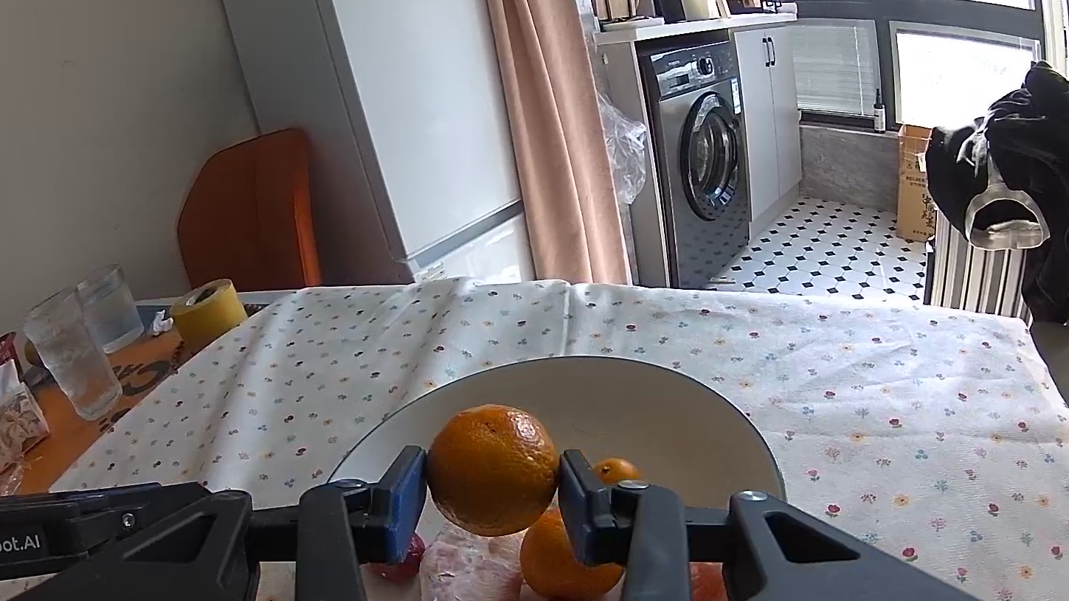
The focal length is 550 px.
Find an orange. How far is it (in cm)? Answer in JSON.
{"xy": [493, 461], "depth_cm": 12.6}
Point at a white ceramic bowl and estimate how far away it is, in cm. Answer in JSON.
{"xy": [685, 438], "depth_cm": 24.7}
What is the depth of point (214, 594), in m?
0.06
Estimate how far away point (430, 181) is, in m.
1.04
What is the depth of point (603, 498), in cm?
9.8
